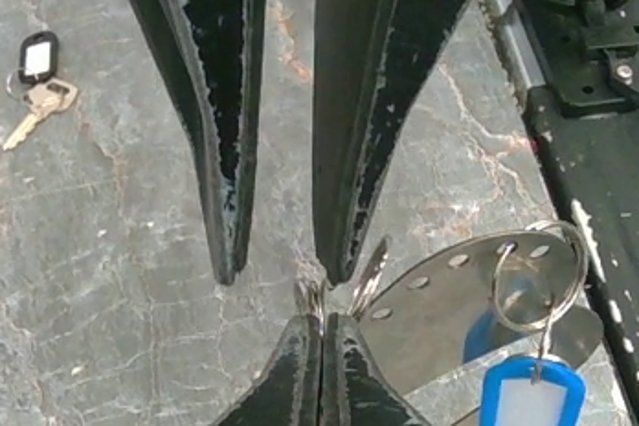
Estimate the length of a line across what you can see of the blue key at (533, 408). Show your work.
Real span ≈ 2.1 cm
Edge pixels: (482, 400), (578, 416)
Apparent span = √((578 - 482)² + (416 - 400)²) = 97 px
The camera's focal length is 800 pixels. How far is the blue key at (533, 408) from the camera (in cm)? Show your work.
Depth = focal length · real span / apparent span = 800 · 2.1 / 97 = 17.3 cm
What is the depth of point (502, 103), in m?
0.418
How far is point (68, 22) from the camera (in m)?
0.482
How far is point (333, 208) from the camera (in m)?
0.149
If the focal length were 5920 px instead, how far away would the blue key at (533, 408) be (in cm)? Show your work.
Depth = focal length · real span / apparent span = 5920 · 2.1 / 97 = 128.2 cm
